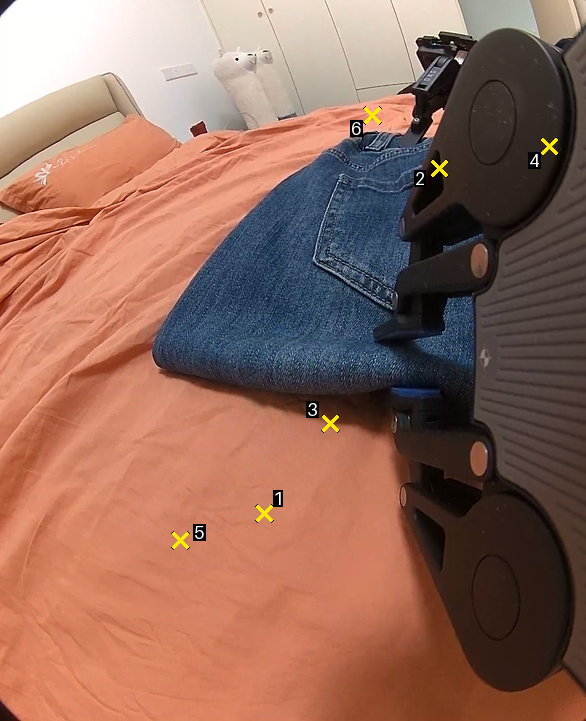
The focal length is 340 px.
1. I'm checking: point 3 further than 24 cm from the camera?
no
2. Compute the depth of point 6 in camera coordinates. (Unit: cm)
~54.0 cm
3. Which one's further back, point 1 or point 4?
point 1
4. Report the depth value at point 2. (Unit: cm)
~7.5 cm
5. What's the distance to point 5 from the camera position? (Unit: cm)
~12.4 cm
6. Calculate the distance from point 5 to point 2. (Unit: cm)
~16.8 cm
